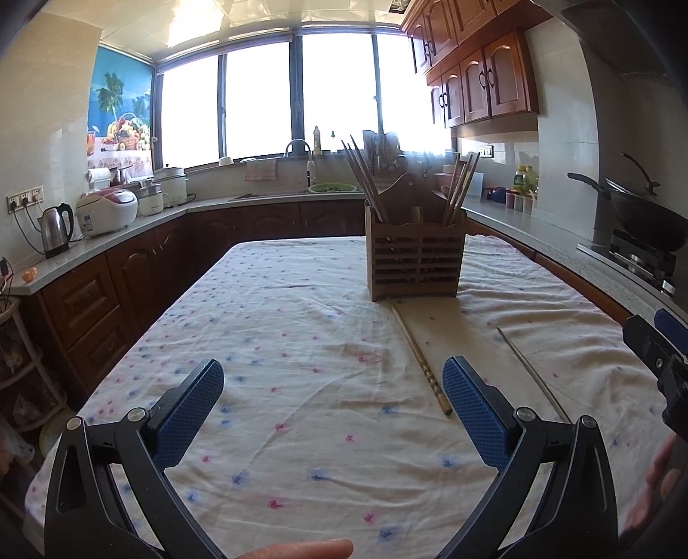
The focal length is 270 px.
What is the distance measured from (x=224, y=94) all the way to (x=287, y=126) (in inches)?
26.20

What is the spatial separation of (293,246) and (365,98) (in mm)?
1807

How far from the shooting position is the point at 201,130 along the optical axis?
1820mm

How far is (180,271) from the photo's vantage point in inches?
53.11

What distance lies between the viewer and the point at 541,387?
7.61 inches

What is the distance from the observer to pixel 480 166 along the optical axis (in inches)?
61.95

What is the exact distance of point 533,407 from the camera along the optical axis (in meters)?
0.17

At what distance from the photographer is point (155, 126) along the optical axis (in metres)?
1.70

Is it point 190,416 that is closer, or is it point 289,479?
point 190,416

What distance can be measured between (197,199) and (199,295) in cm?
182.1

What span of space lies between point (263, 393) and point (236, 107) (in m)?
2.32

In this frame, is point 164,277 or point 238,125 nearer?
point 164,277

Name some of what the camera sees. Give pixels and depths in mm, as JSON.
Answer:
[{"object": "holder", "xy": [416, 263], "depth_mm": 368}]

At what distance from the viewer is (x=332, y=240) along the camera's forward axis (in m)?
0.69

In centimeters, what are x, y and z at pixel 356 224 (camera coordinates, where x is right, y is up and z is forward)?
(13.6, 32.2, 144.0)

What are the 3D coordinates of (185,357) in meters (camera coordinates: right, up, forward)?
(-0.170, -0.088, 0.269)

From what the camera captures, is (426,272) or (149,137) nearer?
(426,272)

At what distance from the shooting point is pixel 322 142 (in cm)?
181.2
